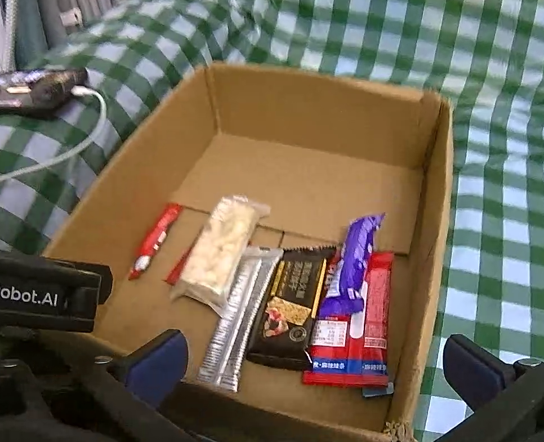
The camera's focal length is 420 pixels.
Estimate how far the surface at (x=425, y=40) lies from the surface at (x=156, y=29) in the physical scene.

A string stretched from the surface at (x=156, y=29) to the surface at (x=425, y=40) would measure 40.4cm.

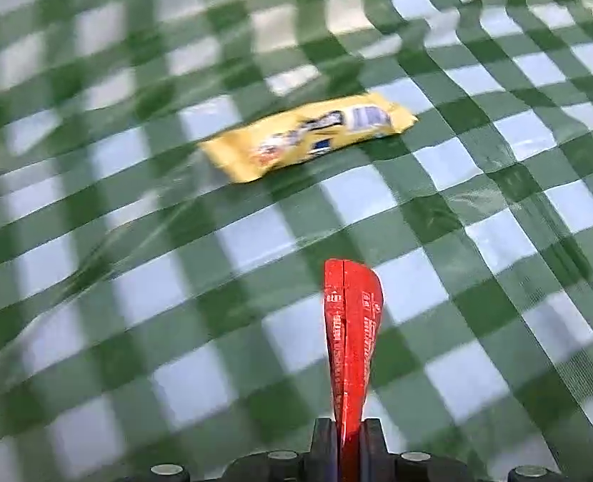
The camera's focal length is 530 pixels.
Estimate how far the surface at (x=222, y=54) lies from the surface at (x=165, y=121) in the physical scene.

A string stretched from the surface at (x=165, y=121) to the surface at (x=222, y=54) would measure 6.0cm.

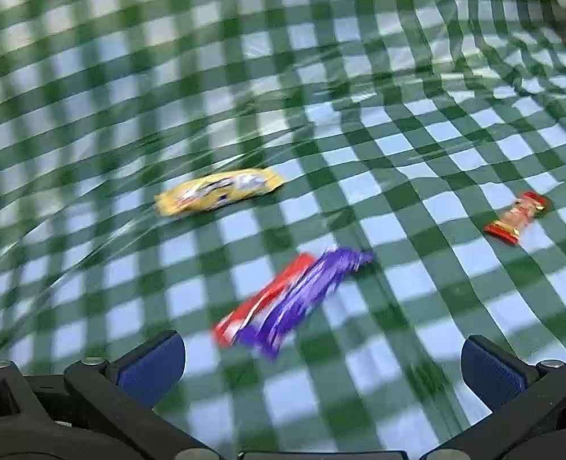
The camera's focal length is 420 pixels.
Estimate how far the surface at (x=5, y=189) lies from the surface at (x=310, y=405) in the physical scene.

A string stretched from the surface at (x=310, y=405) to the surface at (x=5, y=189) would measure 46.1cm.

